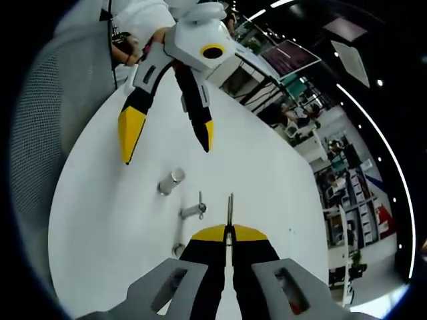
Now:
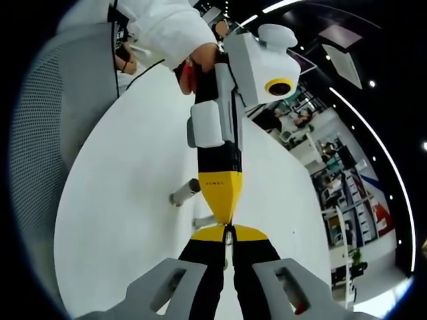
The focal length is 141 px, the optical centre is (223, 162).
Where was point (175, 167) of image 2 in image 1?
[165, 157]
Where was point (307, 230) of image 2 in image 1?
[306, 228]
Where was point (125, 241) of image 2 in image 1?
[111, 227]
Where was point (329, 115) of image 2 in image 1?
[337, 112]
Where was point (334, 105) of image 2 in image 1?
[342, 103]
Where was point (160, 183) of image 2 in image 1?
[149, 172]
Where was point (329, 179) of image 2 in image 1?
[333, 177]
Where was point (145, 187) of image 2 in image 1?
[134, 176]
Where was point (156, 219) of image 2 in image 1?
[143, 207]
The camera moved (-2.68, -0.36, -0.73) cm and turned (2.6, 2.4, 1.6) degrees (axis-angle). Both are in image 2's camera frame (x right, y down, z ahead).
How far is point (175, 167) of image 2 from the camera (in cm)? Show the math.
Match in image 1: (165, 157)
Lens distortion: small
Corrected for the turn = (165, 157) rotated by (-2.6, -2.4, -1.6) degrees = (158, 165)
Parallax in x = 158 − 175 = -17 px
Pixels from centre = 158 − 223 = -65 px
Depth = (focal length × move right − pixels from centre × move ahead) / parallax = (141 × (-2.68) − (-65) × (-0.73)) / (-17) = (-377.88 − 47.45) / (-17) = -425.33 / (-17) = 25.0 cm
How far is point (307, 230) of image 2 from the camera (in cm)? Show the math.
Match in image 1: (306, 228)
Lens distortion: too large to triangulate
Depth by eye ≈ 48.7 cm
